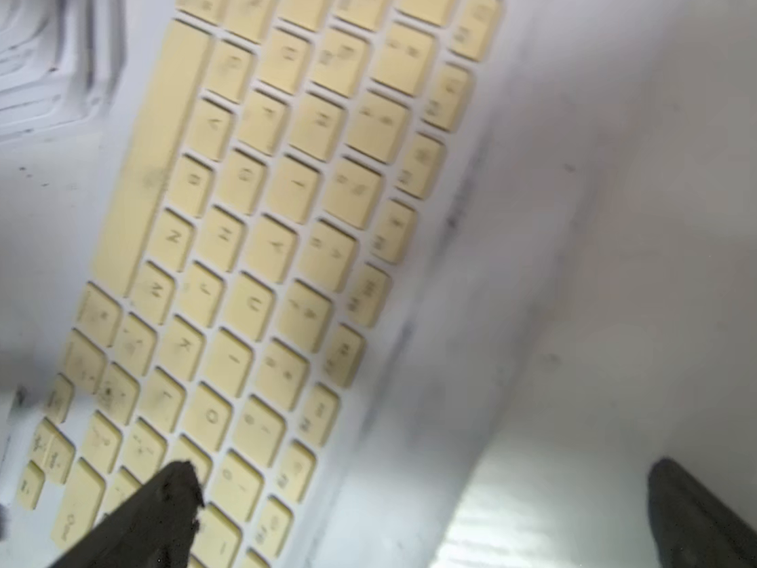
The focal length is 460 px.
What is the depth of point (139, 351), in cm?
15.0
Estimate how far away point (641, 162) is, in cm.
9.9
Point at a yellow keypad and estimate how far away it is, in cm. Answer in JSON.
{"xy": [281, 376], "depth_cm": 13.1}
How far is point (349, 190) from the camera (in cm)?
12.4
